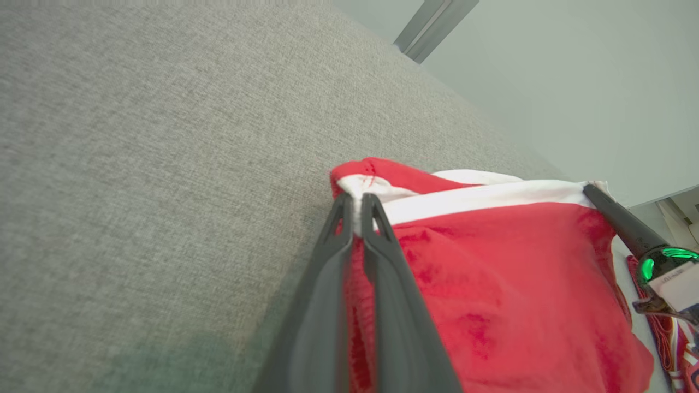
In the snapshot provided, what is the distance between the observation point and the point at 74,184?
90 millimetres

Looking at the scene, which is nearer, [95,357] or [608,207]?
[95,357]

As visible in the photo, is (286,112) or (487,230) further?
(487,230)

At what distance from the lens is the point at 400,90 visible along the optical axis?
228mm

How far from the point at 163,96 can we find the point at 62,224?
0.212ft

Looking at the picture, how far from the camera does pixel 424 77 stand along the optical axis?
27.1cm

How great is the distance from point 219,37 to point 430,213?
156 millimetres

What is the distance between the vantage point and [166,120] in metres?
0.115

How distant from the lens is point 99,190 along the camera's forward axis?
9.2 centimetres

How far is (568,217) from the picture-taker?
0.817 ft

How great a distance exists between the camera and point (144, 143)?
107mm

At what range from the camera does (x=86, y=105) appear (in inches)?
4.00

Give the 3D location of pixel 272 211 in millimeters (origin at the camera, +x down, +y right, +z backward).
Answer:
(11, -35, -121)

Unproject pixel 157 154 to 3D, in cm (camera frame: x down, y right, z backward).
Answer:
(-1.4, -7.8, -10.7)

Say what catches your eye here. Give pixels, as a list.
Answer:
- garment (492, 261)

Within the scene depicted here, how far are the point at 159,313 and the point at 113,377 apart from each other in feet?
0.068

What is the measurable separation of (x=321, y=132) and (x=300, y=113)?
0.017m

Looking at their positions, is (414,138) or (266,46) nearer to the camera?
(266,46)
